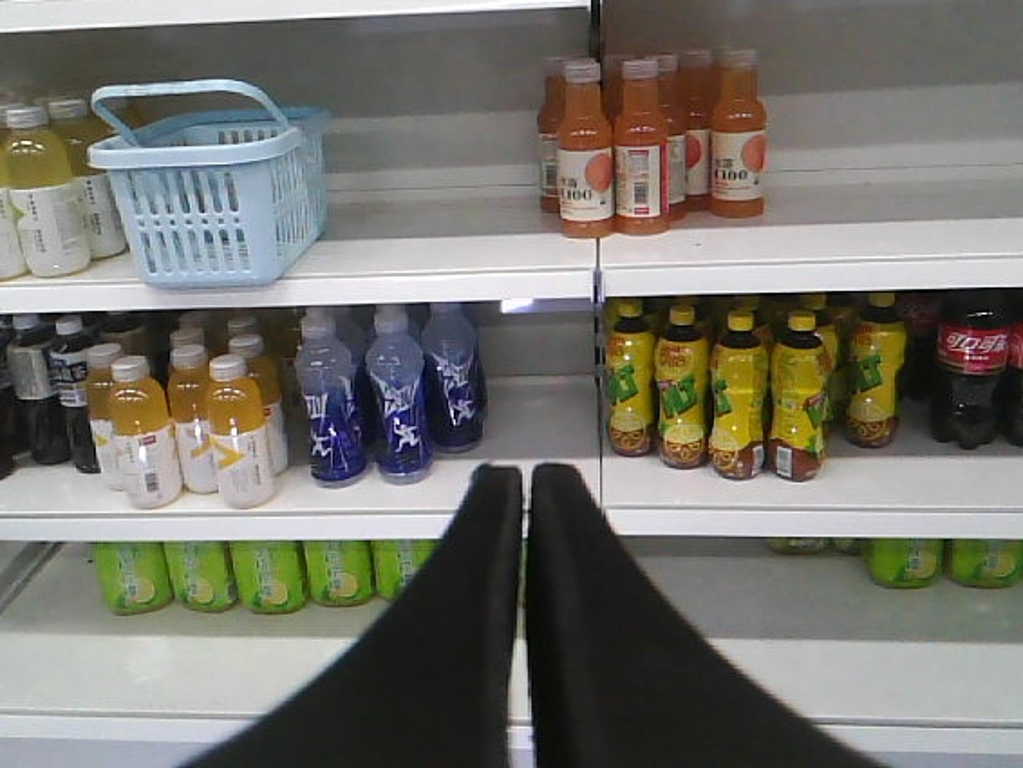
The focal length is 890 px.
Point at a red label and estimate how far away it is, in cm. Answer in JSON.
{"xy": [971, 351], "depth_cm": 107.5}
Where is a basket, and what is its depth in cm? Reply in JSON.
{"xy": [221, 190], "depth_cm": 89.4}
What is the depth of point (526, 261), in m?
0.979
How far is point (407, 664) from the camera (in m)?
0.072
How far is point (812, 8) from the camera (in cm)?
116.3
